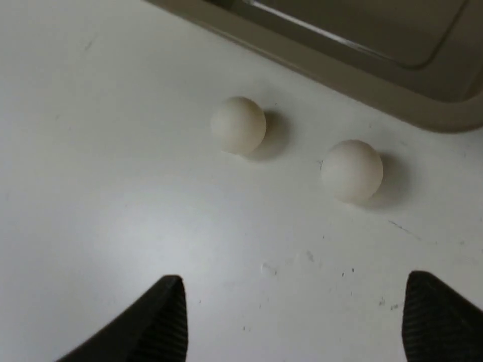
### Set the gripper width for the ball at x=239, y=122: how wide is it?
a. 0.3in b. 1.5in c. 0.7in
b. 1.5in

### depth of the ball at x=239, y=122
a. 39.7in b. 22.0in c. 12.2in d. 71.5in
c. 12.2in

